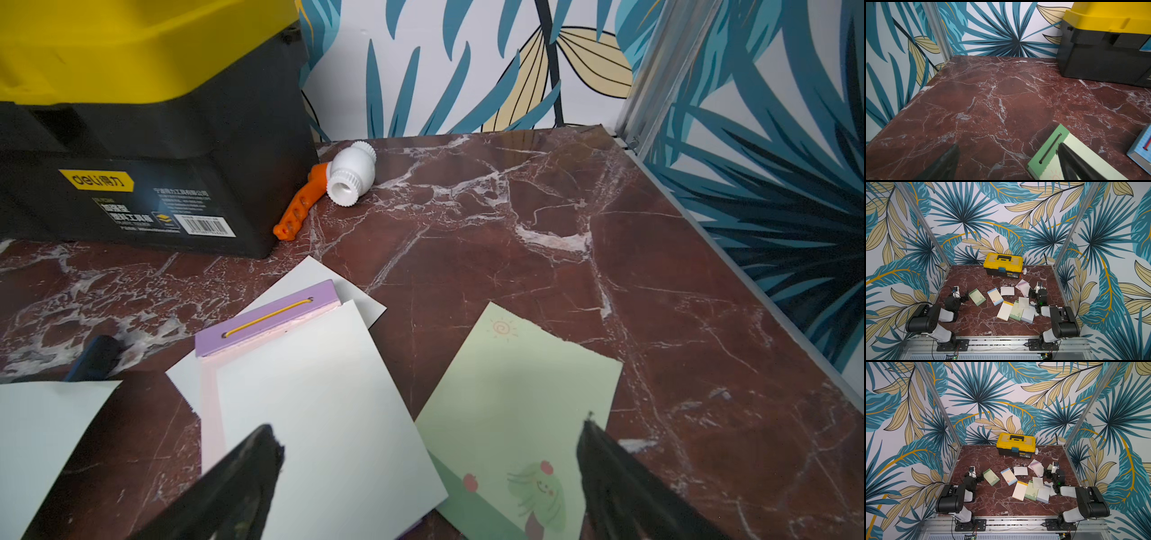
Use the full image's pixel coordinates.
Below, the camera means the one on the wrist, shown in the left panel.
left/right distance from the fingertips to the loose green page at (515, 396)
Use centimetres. 5.4 to the right
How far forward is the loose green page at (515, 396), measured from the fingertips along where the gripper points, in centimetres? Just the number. 7.0
